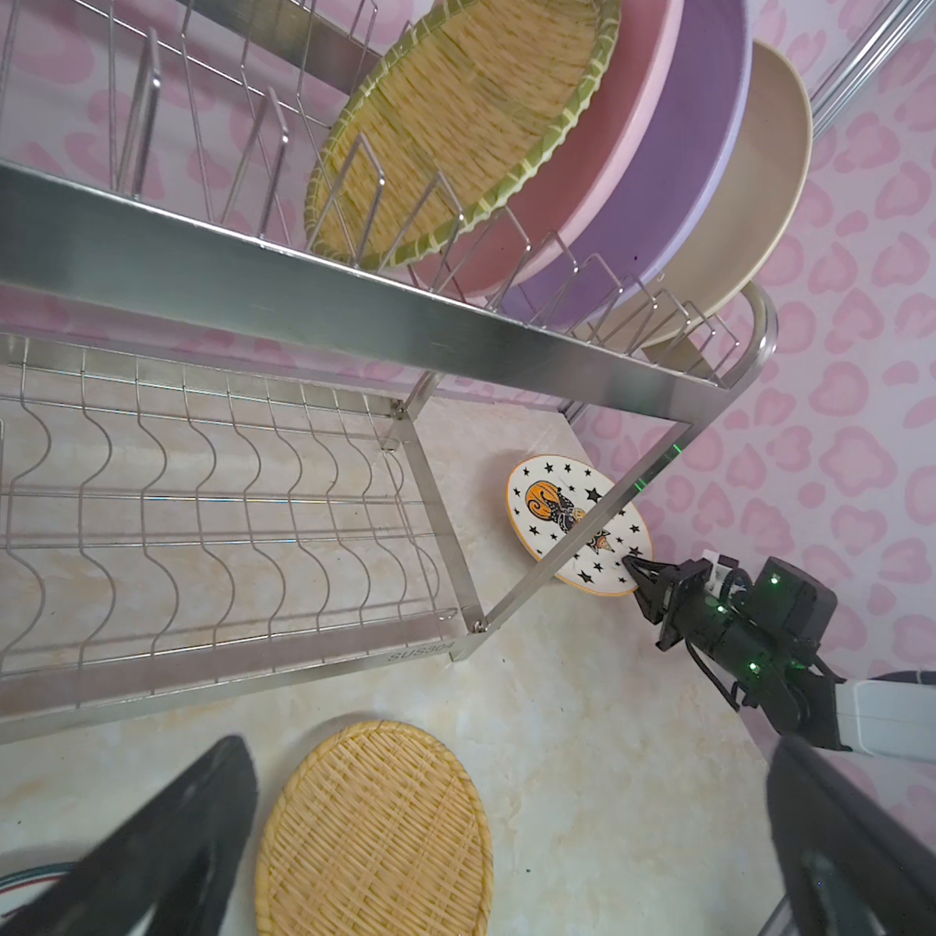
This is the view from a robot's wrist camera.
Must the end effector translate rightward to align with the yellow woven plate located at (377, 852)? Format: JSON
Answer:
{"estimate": false}
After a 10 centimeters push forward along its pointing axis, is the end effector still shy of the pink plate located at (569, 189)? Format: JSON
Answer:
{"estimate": true}
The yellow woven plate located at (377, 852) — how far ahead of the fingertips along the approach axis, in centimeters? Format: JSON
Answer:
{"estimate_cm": 16.4}
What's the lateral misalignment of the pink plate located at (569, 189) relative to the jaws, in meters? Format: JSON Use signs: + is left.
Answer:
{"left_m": -0.026}
